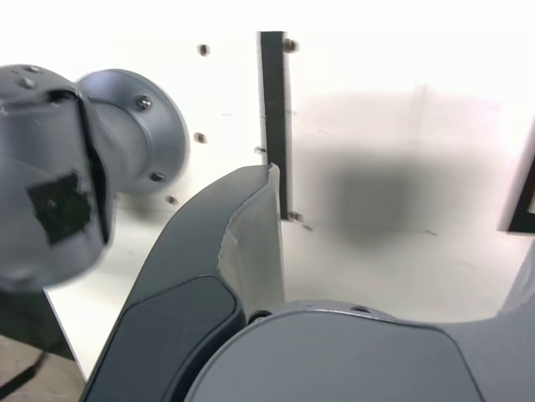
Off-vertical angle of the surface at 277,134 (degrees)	89
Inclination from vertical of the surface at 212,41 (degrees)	90
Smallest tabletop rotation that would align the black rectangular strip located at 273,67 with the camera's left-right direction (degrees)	87
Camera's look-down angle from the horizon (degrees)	59
